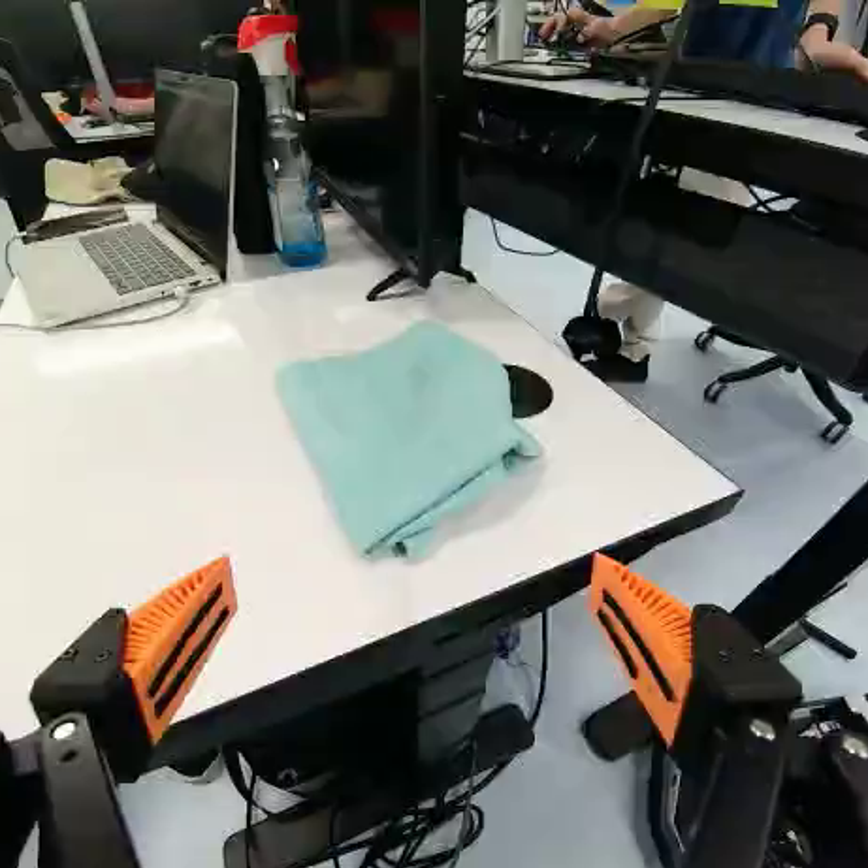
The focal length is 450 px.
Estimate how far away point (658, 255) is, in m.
0.496
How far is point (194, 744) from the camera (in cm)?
23.9
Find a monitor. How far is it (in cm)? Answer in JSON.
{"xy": [381, 61], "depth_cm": 45.0}
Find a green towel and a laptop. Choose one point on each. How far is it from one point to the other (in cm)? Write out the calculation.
Green towel: at (407, 428), depth ≈ 37.3 cm
Laptop: at (96, 272), depth ≈ 61.9 cm
Difference across the image ≈ 49.6 cm
Depth difference = 61.9 - 37.3 = 24.6 cm
Straight-line distance = √(difference across the image² + depth difference²) = √(49.6² + 24.6²) = 55.4 cm
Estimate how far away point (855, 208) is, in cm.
30.3
